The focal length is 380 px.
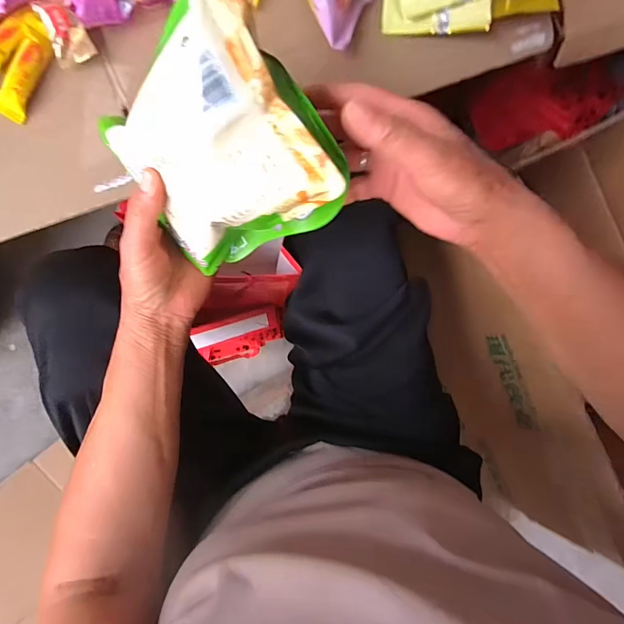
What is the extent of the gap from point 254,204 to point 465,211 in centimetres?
13.7

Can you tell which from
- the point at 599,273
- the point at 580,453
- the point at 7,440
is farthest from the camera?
the point at 7,440

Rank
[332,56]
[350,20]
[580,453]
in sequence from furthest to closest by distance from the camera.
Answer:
[580,453] → [332,56] → [350,20]

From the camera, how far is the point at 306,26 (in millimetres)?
390

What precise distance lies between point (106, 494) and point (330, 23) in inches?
17.53

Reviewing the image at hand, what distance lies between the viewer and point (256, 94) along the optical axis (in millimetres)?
202

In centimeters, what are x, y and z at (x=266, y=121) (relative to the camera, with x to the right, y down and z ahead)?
(-2.7, -10.3, 20.7)

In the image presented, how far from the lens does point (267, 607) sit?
0.697ft

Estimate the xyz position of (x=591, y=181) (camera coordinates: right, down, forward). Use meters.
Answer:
(0.484, -0.230, 0.732)

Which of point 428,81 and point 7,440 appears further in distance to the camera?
point 7,440

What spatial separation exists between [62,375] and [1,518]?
2.233 ft

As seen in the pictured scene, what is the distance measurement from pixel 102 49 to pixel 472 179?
33.2 cm

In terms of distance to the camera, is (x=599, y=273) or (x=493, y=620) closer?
(x=493, y=620)

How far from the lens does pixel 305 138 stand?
0.209 m

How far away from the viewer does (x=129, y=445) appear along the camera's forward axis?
0.283 m

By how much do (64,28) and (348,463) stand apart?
44.9 cm

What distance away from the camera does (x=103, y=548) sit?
0.270 meters

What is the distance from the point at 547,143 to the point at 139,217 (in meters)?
0.513

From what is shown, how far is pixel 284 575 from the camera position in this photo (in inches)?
8.88

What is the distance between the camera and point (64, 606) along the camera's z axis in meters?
0.247

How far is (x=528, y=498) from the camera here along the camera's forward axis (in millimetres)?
646

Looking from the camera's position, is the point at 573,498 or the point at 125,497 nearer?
the point at 125,497

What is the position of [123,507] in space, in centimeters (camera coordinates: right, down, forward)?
(-15.0, 15.3, 28.3)
